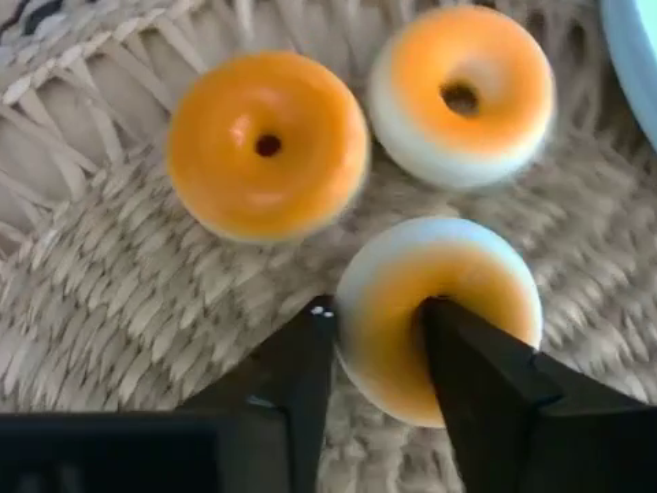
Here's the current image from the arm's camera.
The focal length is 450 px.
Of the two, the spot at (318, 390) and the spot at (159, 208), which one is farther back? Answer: spot at (159, 208)
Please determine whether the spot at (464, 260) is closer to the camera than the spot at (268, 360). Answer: no
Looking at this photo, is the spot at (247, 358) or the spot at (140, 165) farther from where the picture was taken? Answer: spot at (140, 165)
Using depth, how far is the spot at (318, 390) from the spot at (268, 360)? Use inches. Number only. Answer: 0.5
